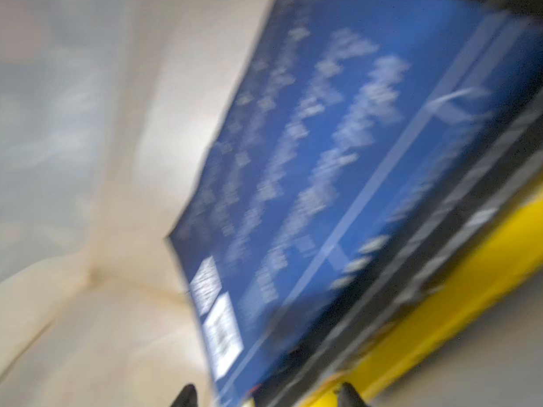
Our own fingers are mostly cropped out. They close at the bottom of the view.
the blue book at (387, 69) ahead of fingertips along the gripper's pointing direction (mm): 30
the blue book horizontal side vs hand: right
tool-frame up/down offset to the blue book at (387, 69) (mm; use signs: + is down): -89
